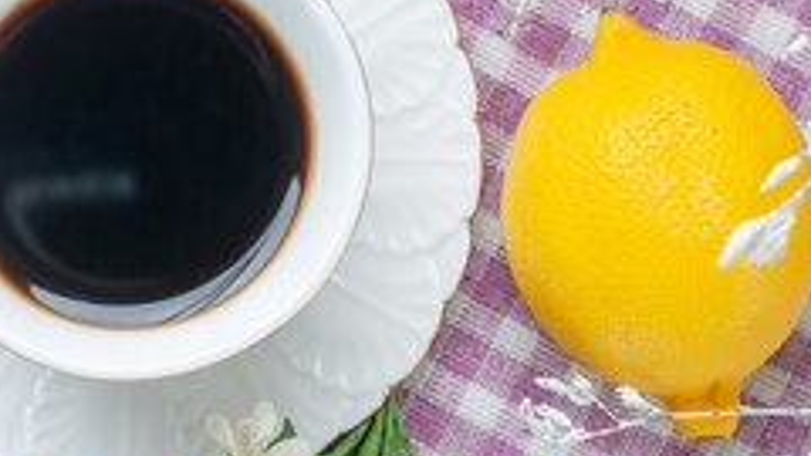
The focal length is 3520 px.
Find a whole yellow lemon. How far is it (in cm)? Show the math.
Location: (664, 221)
Opposite edges: (616, 15), (711, 437)
Apparent size = sqrt((711 - 616)^2 + (437 - 15)^2) = 433 px
True size ≈ 8.6 cm
Distance = focal length * true size / apparent size = 3520 * 8.6 / 433 = 69.9 cm
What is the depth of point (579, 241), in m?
0.70
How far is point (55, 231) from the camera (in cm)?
70.9
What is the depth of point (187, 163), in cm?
70.9
